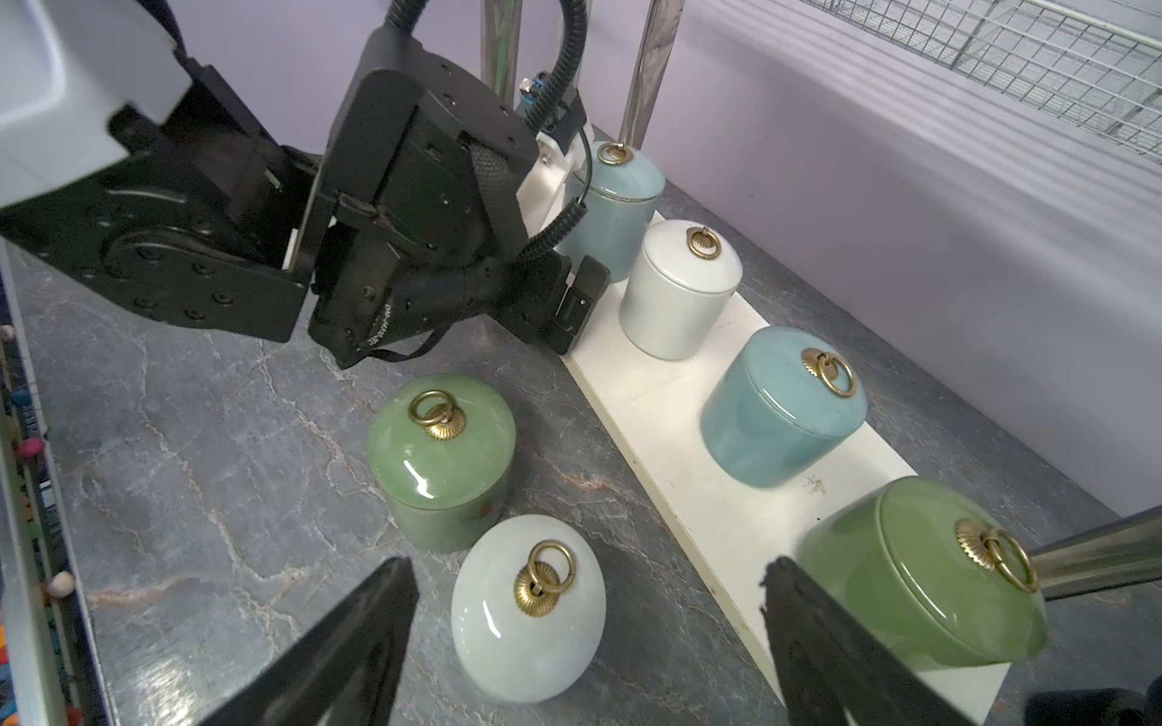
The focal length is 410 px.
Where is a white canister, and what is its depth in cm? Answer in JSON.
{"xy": [505, 640], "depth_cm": 17.8}
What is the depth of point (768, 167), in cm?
55.8
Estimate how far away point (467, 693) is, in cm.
23.2
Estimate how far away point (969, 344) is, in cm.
47.3
